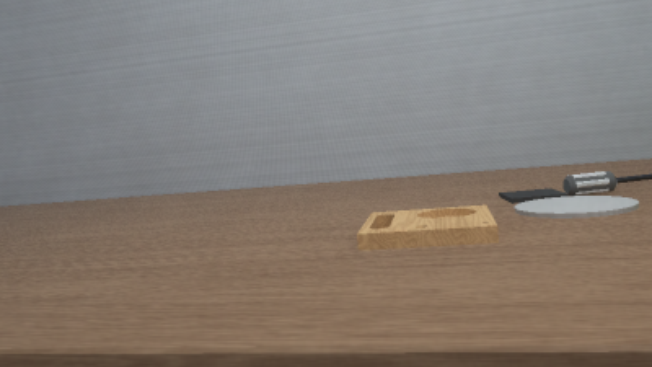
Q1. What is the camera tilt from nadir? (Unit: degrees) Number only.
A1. 85

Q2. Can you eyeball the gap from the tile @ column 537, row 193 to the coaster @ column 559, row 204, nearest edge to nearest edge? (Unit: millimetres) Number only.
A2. 11

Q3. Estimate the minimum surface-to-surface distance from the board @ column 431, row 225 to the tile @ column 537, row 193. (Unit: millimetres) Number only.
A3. 88

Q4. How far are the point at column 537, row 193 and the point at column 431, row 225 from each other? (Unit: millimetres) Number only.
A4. 222

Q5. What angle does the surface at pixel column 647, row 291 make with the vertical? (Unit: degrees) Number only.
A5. 90

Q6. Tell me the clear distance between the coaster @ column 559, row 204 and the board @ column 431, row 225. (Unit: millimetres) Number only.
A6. 30

